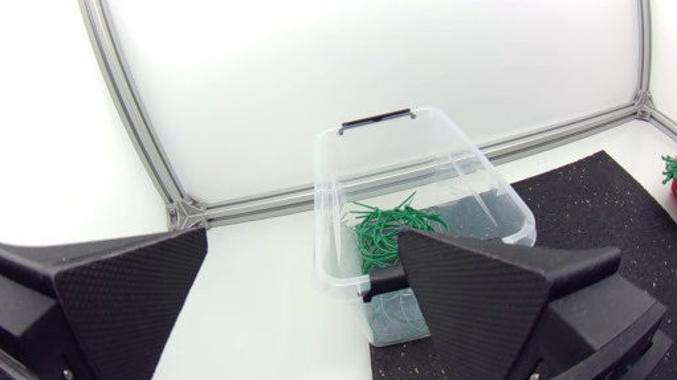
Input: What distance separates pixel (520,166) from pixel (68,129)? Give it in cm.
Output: 84.2
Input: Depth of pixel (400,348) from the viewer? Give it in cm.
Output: 32.3
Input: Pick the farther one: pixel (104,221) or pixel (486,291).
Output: pixel (104,221)
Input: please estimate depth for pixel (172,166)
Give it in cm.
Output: 57.4
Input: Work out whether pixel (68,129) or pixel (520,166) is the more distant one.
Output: pixel (520,166)
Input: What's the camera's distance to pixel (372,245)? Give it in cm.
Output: 42.6
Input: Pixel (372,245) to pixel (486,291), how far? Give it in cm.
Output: 37.9
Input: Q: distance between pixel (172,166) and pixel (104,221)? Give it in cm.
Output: 21.9
